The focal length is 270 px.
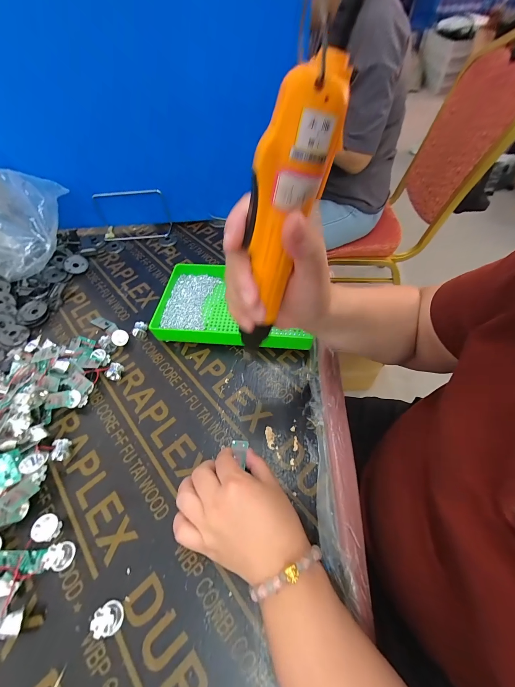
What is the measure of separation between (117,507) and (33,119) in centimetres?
61.4

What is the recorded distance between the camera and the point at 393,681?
19.6 centimetres

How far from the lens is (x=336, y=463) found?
1.009 feet

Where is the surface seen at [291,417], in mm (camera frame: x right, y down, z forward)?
(44, 97, 354)

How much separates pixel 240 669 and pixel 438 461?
24.7 centimetres

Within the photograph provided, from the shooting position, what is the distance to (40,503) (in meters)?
0.313

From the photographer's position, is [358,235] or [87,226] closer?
[87,226]

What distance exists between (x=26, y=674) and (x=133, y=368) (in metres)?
0.305

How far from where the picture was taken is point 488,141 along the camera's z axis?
30.39 inches

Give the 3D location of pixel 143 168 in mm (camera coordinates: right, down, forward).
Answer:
(-219, -335, 518)

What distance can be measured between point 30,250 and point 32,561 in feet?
1.538

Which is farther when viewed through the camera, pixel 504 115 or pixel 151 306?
pixel 504 115

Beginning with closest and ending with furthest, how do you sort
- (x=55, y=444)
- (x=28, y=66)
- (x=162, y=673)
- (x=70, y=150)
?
(x=162, y=673) < (x=55, y=444) < (x=28, y=66) < (x=70, y=150)

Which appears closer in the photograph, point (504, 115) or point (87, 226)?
point (87, 226)

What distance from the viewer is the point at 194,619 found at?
0.818ft

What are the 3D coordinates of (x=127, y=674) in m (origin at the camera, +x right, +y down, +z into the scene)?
(-0.113, 0.286, 0.233)

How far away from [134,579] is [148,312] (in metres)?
0.365

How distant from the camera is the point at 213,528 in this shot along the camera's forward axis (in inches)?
9.47

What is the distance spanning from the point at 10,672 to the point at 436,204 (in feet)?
4.355

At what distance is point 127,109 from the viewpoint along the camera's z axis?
415mm

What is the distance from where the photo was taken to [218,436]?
13.56 inches

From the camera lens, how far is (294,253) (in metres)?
0.176

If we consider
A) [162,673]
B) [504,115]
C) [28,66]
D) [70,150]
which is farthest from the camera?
[504,115]
